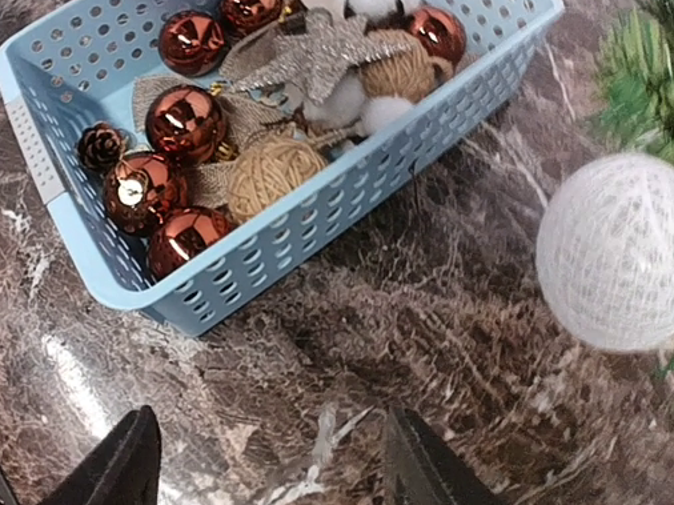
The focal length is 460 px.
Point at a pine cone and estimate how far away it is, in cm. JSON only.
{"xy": [100, 144], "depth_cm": 25.8}
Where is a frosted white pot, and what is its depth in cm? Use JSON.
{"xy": [624, 233], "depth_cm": 7.9}
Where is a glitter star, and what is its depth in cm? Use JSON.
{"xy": [313, 60], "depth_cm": 22.9}
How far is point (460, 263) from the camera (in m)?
0.23
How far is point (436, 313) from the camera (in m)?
0.22
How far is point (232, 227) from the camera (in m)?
0.22
